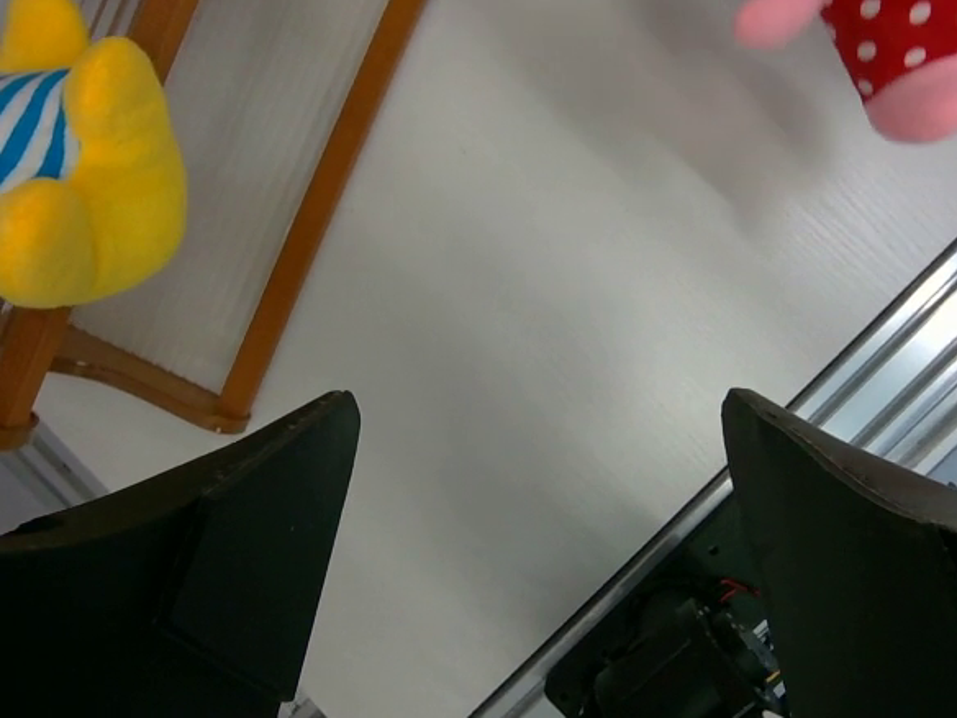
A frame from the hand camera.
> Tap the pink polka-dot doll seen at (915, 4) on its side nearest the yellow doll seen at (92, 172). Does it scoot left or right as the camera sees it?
right
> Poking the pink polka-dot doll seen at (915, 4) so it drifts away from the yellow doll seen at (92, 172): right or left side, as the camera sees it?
left
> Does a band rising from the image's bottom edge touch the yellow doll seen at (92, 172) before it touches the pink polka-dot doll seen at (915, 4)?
yes
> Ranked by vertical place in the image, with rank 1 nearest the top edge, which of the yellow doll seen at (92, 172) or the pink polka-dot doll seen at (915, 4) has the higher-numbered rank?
the yellow doll
